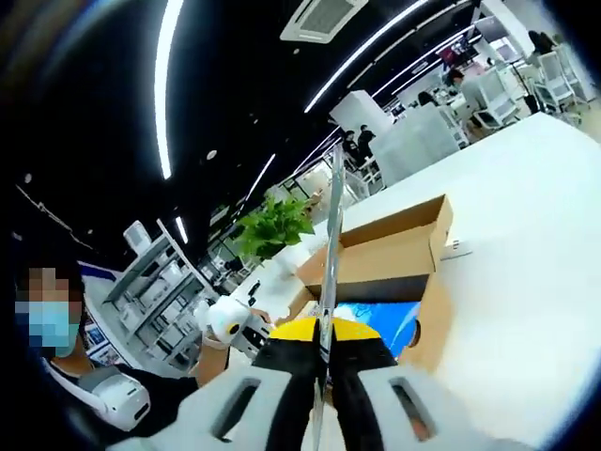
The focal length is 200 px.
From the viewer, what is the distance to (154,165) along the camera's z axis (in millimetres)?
1967

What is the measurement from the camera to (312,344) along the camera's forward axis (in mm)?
81

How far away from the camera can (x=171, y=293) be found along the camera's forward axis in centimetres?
204.0

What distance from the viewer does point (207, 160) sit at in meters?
3.02

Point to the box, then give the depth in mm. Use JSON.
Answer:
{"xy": [385, 259], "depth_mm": 306}

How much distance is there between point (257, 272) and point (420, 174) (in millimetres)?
1463

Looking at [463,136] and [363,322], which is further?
[463,136]

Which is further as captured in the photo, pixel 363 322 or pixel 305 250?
pixel 305 250

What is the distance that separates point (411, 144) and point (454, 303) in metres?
0.84

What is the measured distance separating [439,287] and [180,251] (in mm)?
2593

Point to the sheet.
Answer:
(334,216)

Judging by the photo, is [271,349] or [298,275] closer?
[271,349]

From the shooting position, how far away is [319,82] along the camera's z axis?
3.19m

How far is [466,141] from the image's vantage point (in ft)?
5.50

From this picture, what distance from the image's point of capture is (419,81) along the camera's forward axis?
11.429 ft

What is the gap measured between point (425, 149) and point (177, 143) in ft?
9.51

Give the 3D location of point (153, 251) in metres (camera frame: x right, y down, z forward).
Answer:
(-2.234, 0.298, 2.025)

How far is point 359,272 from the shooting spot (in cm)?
31.8

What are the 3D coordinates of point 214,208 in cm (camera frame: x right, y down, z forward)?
(-248.4, -52.9, 437.5)
